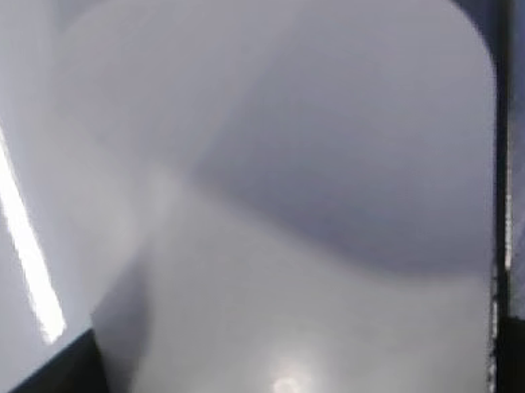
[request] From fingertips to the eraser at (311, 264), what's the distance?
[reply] 0.035 m.
